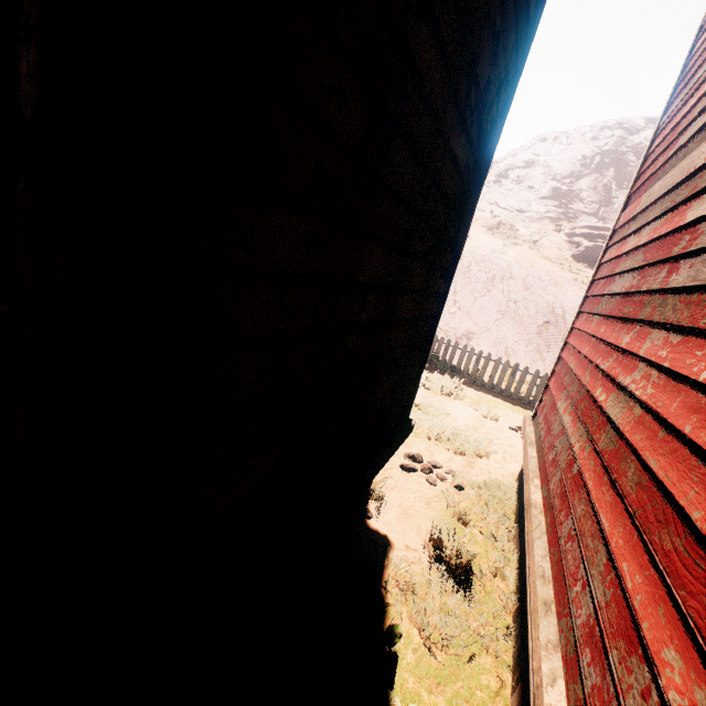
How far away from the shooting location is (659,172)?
3.47 meters

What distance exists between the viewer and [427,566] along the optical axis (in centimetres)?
340

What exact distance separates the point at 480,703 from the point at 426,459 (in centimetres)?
317

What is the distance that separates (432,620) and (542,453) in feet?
6.63

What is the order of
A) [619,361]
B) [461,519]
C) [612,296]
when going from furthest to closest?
[461,519] > [612,296] > [619,361]

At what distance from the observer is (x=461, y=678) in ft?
8.21

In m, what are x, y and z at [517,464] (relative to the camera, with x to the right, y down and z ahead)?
(2.84, 1.93, 6.08)

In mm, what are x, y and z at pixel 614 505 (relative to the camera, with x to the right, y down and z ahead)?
(1334, 778, 1798)

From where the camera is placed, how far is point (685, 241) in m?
2.17

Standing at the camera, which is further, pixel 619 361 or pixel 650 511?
pixel 619 361

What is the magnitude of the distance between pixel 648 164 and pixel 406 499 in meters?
4.77

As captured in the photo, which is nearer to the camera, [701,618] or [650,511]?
[701,618]

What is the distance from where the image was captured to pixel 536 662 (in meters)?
1.73

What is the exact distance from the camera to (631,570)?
1.44 meters

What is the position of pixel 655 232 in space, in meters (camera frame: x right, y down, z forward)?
(2.41, -0.96, 2.81)

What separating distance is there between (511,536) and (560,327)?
37.9ft

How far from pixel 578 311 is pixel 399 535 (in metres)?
3.74

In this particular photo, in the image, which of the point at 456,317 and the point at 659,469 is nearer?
the point at 659,469

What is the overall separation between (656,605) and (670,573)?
13 cm

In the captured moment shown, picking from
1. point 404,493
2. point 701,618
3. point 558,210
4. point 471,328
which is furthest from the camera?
point 558,210

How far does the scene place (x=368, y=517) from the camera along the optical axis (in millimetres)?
3826

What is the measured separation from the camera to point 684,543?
1.21m

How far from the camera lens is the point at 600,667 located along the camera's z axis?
1410 millimetres
